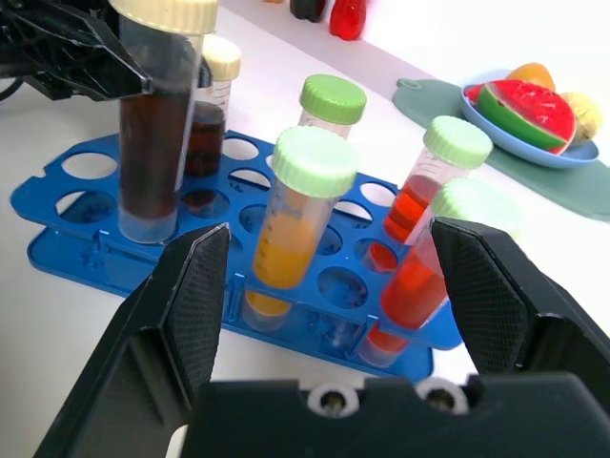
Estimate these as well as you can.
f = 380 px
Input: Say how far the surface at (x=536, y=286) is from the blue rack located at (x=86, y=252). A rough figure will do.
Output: 226 mm.
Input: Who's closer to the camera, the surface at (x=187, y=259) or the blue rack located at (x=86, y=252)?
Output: The surface at (x=187, y=259).
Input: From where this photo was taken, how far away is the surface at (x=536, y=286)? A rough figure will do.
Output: 66 mm.
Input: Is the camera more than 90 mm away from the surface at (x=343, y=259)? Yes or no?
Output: Yes.
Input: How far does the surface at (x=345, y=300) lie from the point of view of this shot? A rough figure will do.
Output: 206 mm.
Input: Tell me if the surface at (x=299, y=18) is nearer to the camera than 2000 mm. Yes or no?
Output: Yes.
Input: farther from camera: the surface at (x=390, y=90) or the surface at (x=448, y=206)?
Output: The surface at (x=390, y=90).
